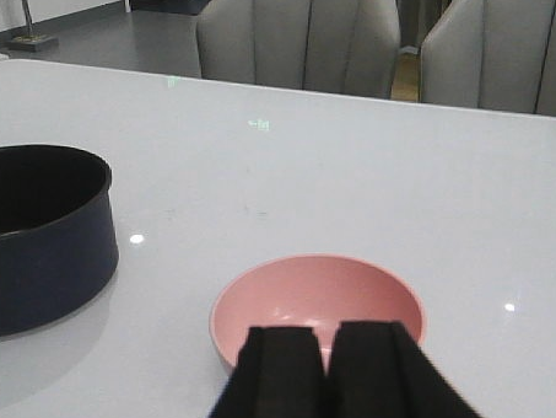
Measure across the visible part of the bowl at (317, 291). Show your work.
Actual span ≈ 13.5 cm
Edge pixels: (211, 312), (421, 307)
Span in pixels = √((421 − 211)² + (312 − 307)²) = 210 px
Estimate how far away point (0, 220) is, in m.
0.56
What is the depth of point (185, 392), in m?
0.40
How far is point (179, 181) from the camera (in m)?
0.68
